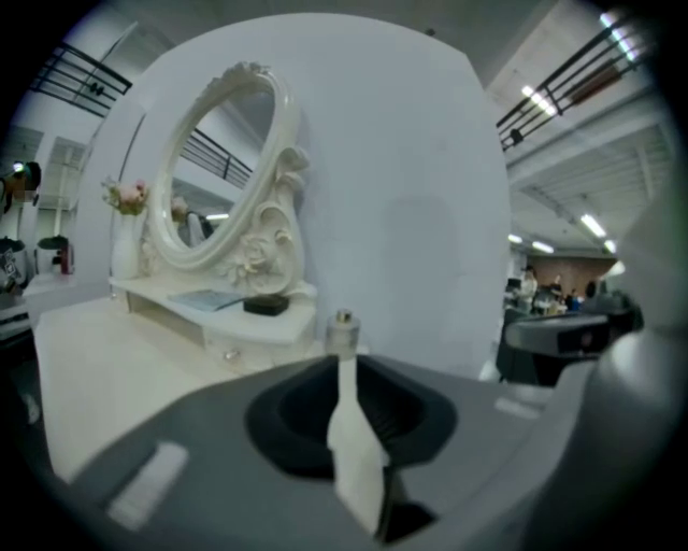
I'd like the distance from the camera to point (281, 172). Around 28.5 cm.
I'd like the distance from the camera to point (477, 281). Around 35.7 cm.
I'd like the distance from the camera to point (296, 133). Around 30.2 cm.
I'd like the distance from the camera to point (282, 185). Around 29.3 cm.
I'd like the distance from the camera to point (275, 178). Around 28.8 cm.
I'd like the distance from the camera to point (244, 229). Around 30.4 cm.
